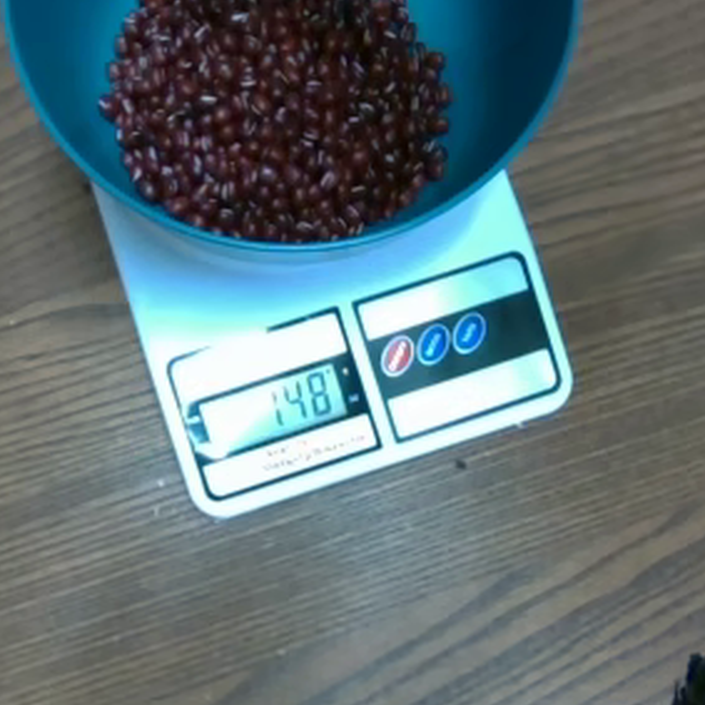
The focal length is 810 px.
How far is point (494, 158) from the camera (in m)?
0.238
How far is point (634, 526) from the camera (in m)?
0.319
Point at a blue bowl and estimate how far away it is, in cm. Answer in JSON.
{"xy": [501, 23], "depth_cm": 27.3}
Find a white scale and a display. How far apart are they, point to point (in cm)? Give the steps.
White scale: pixel (342, 359), depth ~ 30.3 cm
Display: pixel (292, 404), depth ~ 30.3 cm
Difference across the image ~ 2.5 cm
Depth difference = 30.3 - 30.3 = 0.0 cm
Straight-line distance = sqrt(difference across the image**2 + depth difference**2) = sqrt(2.5**2 + 0.0**2) = 2.5 cm
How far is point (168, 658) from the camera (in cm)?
31.0
